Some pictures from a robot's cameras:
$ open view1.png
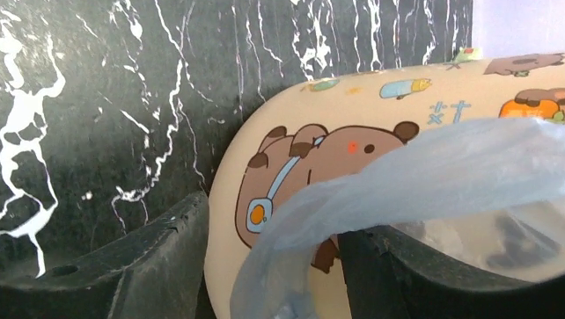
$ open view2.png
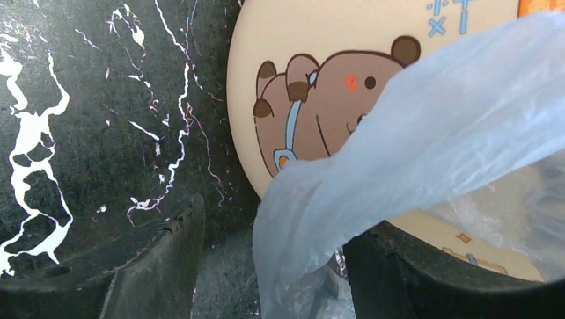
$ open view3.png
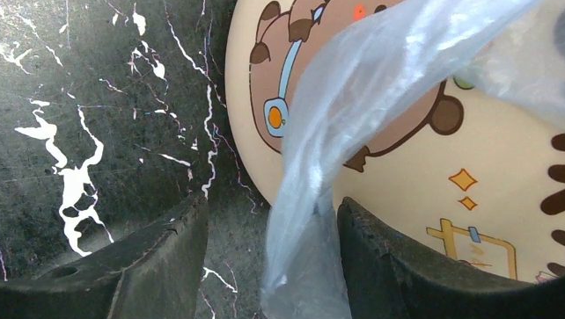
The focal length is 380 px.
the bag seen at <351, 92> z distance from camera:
11.4 centimetres.
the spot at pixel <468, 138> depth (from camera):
10.6 centimetres.
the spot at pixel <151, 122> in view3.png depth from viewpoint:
17.9 centimetres.
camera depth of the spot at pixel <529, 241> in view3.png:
10.5 centimetres.
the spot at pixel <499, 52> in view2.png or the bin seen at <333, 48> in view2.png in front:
The spot at pixel <499, 52> in view2.png.
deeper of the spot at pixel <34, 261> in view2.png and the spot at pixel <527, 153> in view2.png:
The spot at pixel <34, 261> in view2.png.
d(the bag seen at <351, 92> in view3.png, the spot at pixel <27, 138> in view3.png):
12.3 centimetres.
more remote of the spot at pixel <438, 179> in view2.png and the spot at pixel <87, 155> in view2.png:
The spot at pixel <87, 155> in view2.png.
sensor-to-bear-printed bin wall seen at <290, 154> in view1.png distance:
18.7 centimetres.
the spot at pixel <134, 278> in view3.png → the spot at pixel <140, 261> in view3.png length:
0.9 centimetres.
